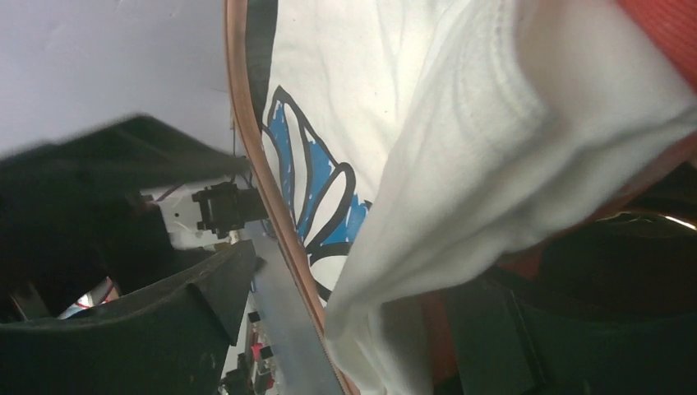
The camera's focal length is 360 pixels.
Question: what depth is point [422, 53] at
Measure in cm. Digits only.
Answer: 15

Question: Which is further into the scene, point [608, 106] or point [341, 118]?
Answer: point [341, 118]

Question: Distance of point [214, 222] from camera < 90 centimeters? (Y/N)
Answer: Y.

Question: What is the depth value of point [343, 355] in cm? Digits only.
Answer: 13

